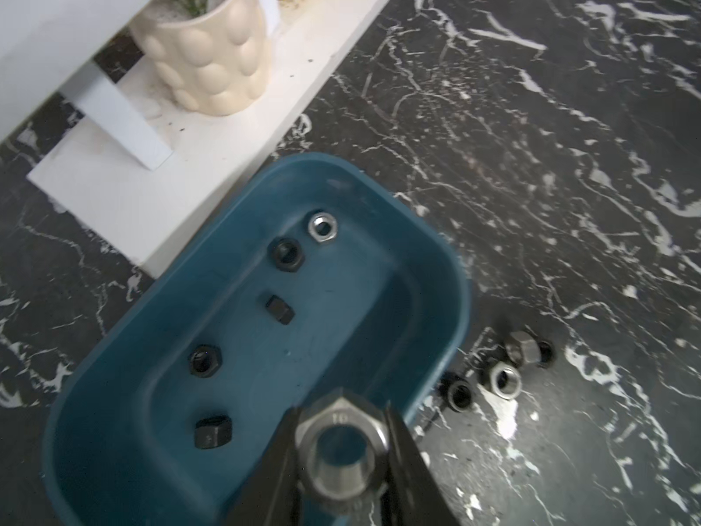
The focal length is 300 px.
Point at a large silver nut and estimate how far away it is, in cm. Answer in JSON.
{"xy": [521, 346], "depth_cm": 23.2}
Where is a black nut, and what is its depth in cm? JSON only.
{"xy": [214, 430], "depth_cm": 20.3}
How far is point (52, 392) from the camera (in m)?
0.23
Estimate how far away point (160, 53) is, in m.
0.20
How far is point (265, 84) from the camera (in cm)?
26.8
